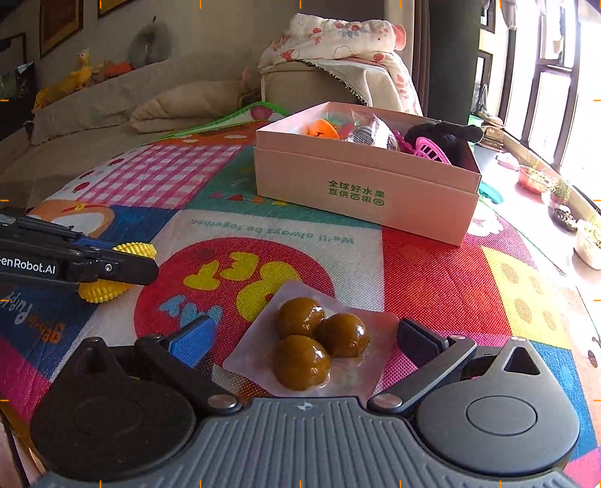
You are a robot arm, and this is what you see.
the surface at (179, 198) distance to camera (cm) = 28
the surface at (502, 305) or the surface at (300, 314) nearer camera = surface at (300, 314)
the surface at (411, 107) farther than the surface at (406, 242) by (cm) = 30
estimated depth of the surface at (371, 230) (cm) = 23
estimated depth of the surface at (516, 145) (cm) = 227
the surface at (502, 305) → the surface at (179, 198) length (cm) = 32
